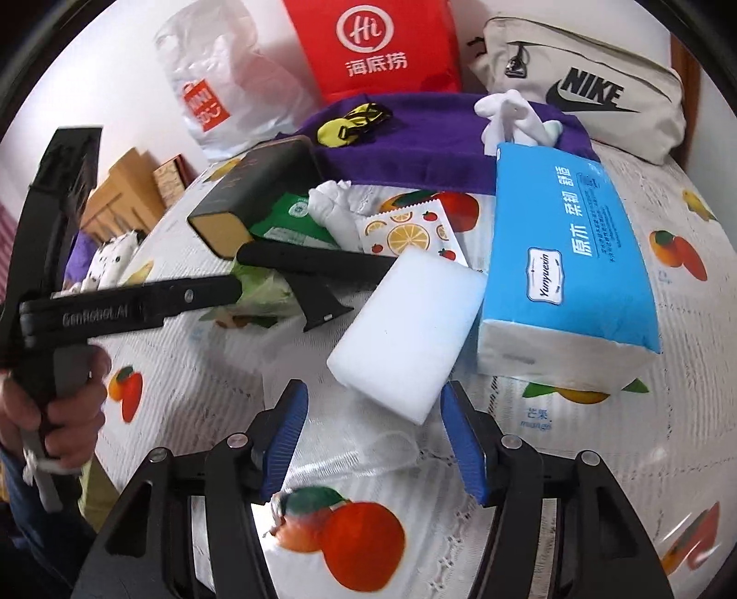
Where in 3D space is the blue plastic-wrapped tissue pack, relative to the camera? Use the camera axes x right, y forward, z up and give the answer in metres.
[0.085, 0.099, 0.024]
